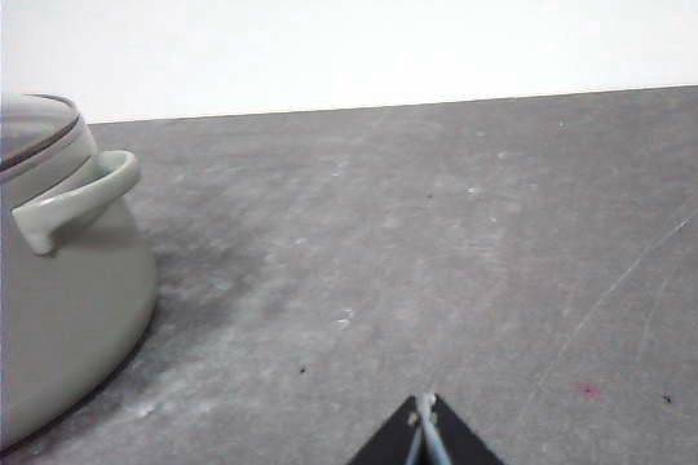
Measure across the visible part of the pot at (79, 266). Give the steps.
True size: about 15.8 cm
Opposite edges: (78, 113), (78, 399)
Size in pixels = 399 - 113 = 286 px
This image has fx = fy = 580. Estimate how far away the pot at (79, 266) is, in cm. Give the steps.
Depth = focal length * true size / size in pixels = 580 * 15.8 / 286 = 32.0 cm
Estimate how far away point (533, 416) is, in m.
0.286
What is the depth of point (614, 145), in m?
0.563
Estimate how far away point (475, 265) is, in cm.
41.0
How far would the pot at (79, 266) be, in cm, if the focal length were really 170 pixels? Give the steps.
Depth = focal length * true size / size in pixels = 170 * 15.8 / 286 = 9.4 cm
